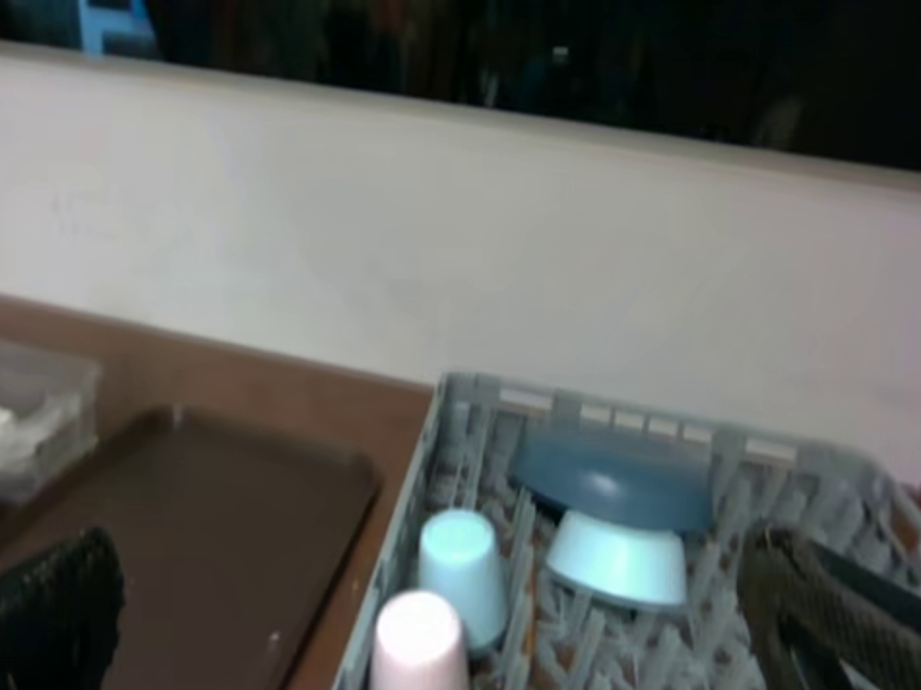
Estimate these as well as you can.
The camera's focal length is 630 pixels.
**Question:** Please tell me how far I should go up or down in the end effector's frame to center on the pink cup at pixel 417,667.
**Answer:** It's 26.9 cm down in the gripper's frame.

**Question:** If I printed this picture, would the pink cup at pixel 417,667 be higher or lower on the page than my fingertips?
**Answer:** The pink cup at pixel 417,667 is lower in the picture.

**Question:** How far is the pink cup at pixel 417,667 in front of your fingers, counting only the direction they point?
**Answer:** That'd be 19.7 cm.

